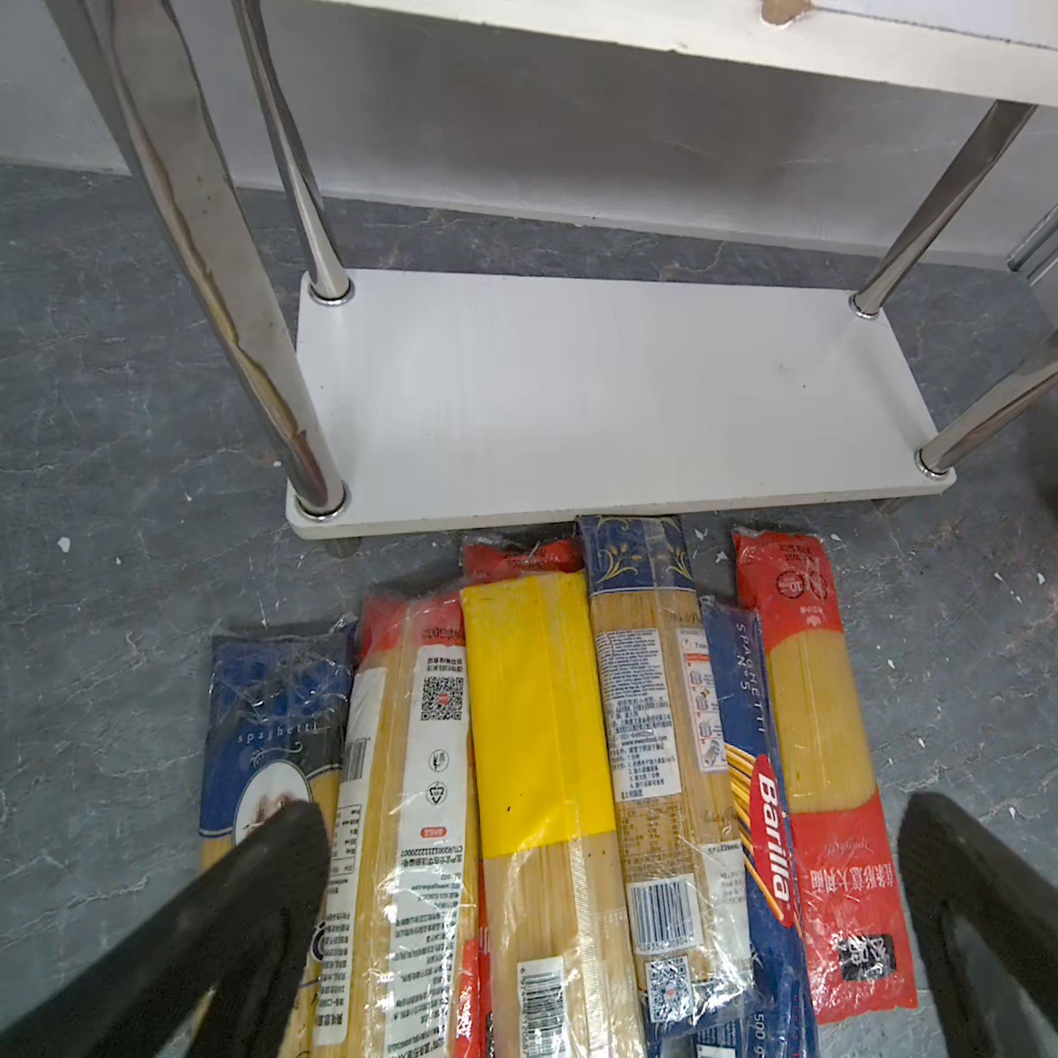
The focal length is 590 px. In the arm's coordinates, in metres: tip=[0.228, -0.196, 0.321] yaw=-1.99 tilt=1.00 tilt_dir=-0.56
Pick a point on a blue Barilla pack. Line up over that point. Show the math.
Blue Barilla pack: at (778, 1026)
Spot straight below the gripper: (500, 861)
Offset right in the image ≈ 0.148 m
Offset up in the image ≈ -0.070 m
Image right, in the arm's axes = (cos(yaw), sin(yaw)) = (cos(-1.99), sin(-1.99)) = (-0.407, -0.913)
Image up, in the arm's axes = (-sin(yaw), cos(yaw)) = (0.913, -0.407)
Move = offset right · image right + offset up · image up = 0.148 · (-0.407, -0.913) + (-0.070) · (0.913, -0.407) = (-0.124, -0.107) m
New position = tip + move = (0.228, -0.196) + (-0.124, -0.107) = (0.104, -0.303) m
Length of the move = √((-0.124)² + (-0.107)²) = 0.164 m
Lined up before moving (within 0.02 m)? 0.164 ≥ 0.02, so no
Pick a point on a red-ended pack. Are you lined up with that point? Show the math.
Red-ended pack: at (843, 843)
Spot straight below the gripper: (500, 861)
Offset right in the image ≈ 0.216 m
Offset up in the image ≈ 0.010 m
Image right, in the arm's axes = (cos(yaw), sin(yaw)) = (cos(-1.99), sin(-1.99)) = (-0.407, -0.913)
Image up, in the arm's axes = (-sin(yaw), cos(yaw)) = (0.913, -0.407)
Move = offset right · image right + offset up · image up = 0.216 · (-0.407, -0.913) + 0.010 · (0.913, -0.407) = (-0.079, -0.201) m
New position = tip + move = (0.228, -0.196) + (-0.079, -0.201) = (0.149, -0.397) m
Length of the move = √((-0.079)² + (-0.201)²) = 0.216 m
Lined up (within 0.02 m)? 0.216 ≥ 0.02, so no
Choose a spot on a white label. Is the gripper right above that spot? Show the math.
White label: at (631, 655)
Spot straight below the gripper: (500, 861)
Offset right in the image ≈ 0.067 m
Offset up in the image ≈ 0.102 m
Image right, in the arm's axes = (cos(yaw), sin(yaw)) = (cos(-1.99), sin(-1.99)) = (-0.407, -0.913)
Image up, in the arm's axes = (-sin(yaw), cos(yaw)) = (0.913, -0.407)
Move = offset right · image right + offset up · image up = 0.067 · (-0.407, -0.913) + 0.102 · (0.913, -0.407) = (0.066, -0.103) m
New position = tip + move = (0.228, -0.196) + (0.066, -0.103) = (0.294, -0.299) m
Length of the move = √(0.066² + (-0.103)²) = 0.122 m
Lined up (within 0.02 m)? 0.122 ≥ 0.02, so no
